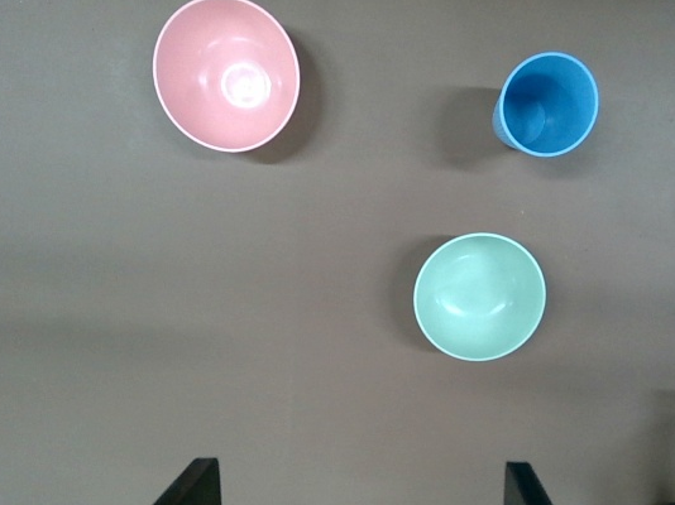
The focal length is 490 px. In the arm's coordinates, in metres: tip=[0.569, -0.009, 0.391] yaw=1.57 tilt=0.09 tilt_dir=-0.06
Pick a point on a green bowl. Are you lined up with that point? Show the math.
Green bowl: pixel (478, 299)
Where the gripper would land: (387, 275)
Offset right in the picture ≈ 0.101 m
Offset up in the picture ≈ -0.028 m
Picture right, in the arm's axes = (cos(yaw), sin(yaw)) = (cos(1.57), sin(1.57)) = (0.001, 1.000)
Picture up, in the arm's axes = (-sin(yaw), cos(yaw)) = (-1.000, 0.001)
Move = offset right × picture right + offset up × picture up = 0.101 × (0.001, 1.000) + (-0.028) × (-1.000, 0.001) = (0.028, 0.101) m
Target = tip + move = (0.569, -0.009) + (0.028, 0.101) = (0.597, 0.092) m
Distance to move = √(0.028² + 0.101²) = 0.105 m
Lined up (within 0.02 m)? 0.105 ≥ 0.02, so no
